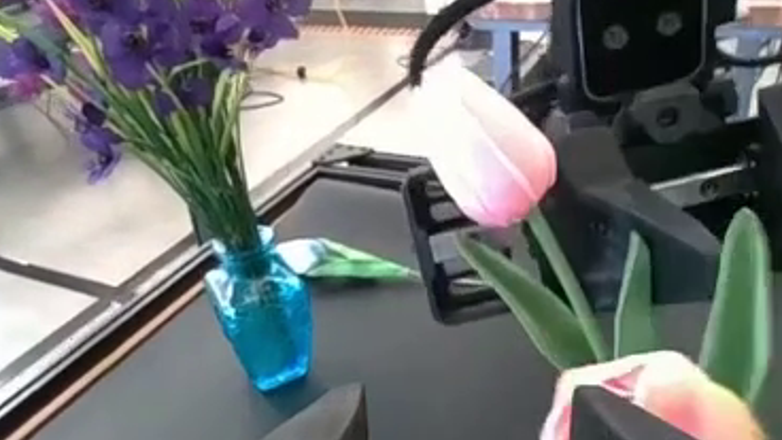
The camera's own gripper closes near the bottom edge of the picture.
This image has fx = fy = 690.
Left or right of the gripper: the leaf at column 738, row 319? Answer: Right
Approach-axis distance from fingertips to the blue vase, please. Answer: Around 0.388 metres
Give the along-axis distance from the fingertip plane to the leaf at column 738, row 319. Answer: Around 0.039 metres
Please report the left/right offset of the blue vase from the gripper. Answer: Left by 0.130 metres
